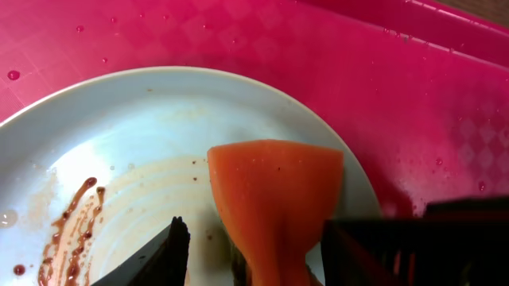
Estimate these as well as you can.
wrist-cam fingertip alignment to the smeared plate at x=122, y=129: 5.8 centimetres left; 2.8 centimetres up.
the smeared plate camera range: 11.4 centimetres.
